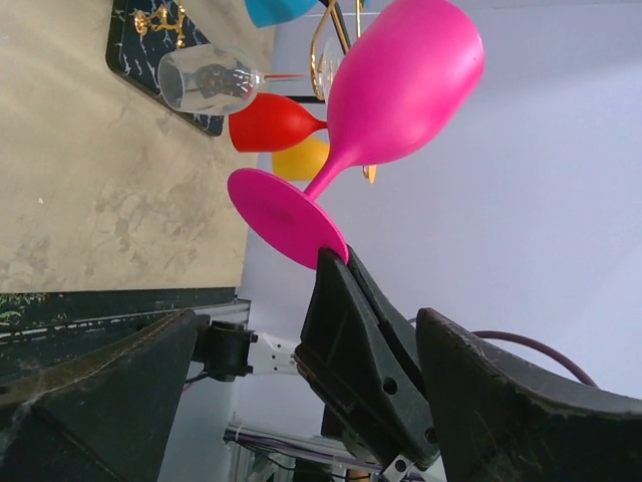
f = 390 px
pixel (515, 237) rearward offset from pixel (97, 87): 37 centimeters
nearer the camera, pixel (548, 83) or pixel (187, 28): pixel (187, 28)
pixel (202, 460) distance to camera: 81 centimeters
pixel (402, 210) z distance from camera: 89 centimeters
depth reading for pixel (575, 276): 80 centimeters
